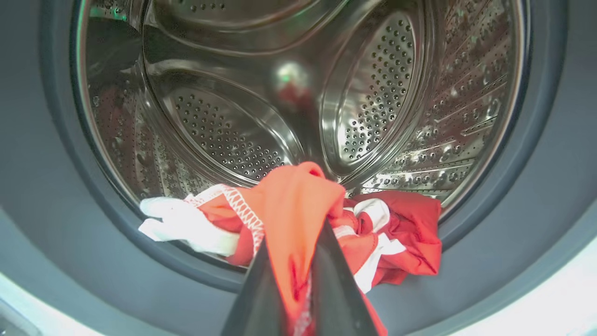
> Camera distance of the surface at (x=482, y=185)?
Roughly 15.7 cm.
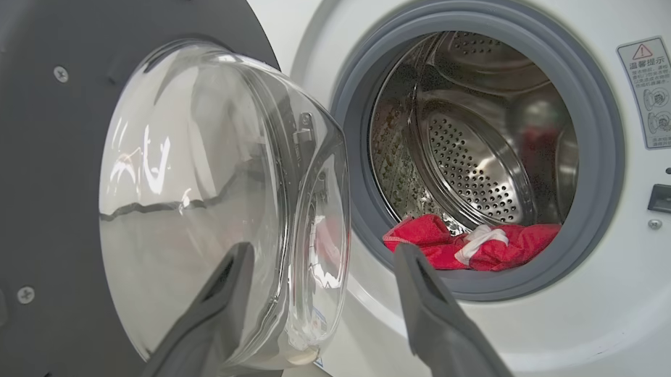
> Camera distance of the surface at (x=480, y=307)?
Roughly 42.5 cm.
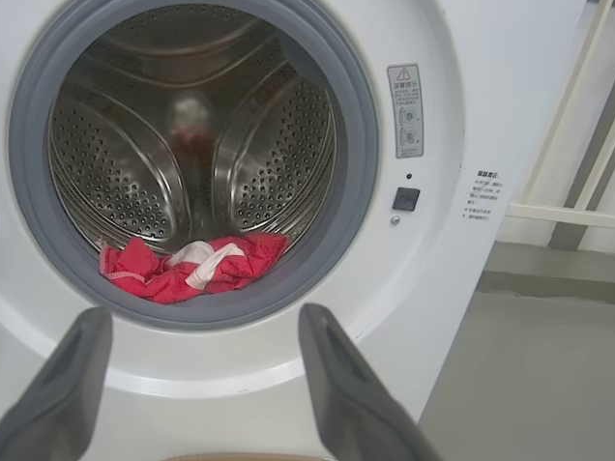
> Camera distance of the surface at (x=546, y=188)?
Roughly 176.6 cm.
